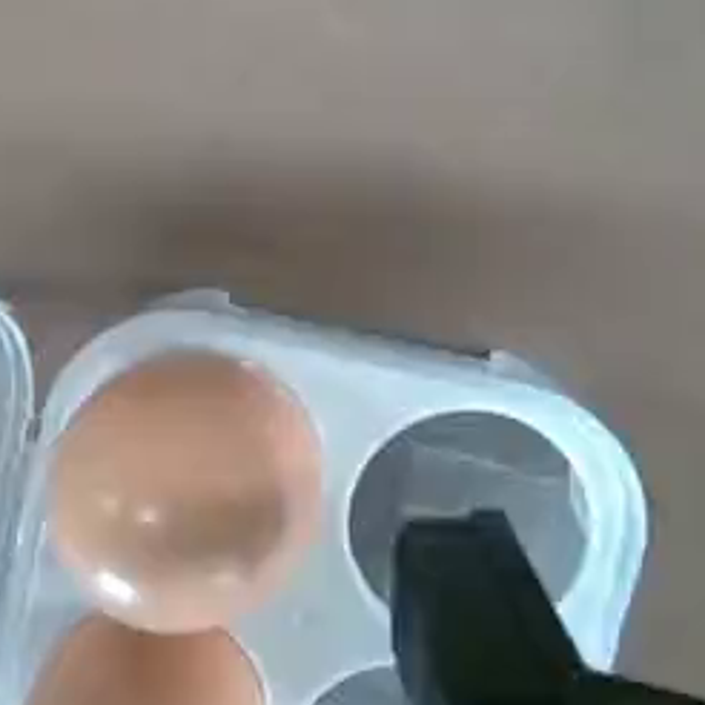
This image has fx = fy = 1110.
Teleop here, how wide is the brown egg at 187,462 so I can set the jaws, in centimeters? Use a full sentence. A grasp on the brown egg at 187,462 requires a jaw opening of about 4.5 centimeters.
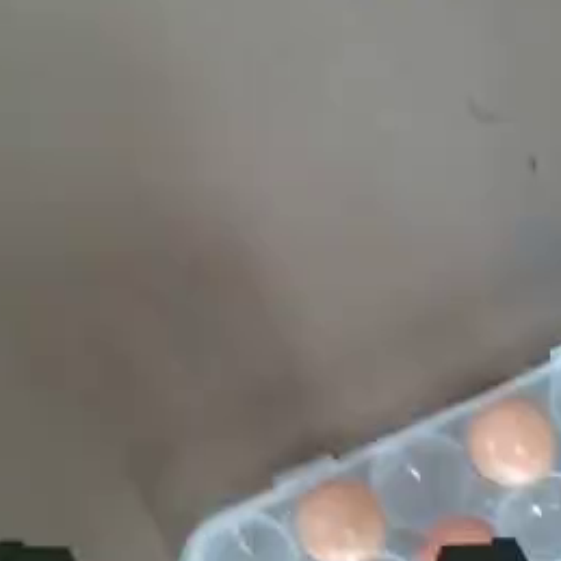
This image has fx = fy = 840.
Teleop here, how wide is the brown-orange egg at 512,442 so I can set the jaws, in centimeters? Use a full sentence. A grasp on the brown-orange egg at 512,442 requires a jaw opening of about 3.9 centimeters.
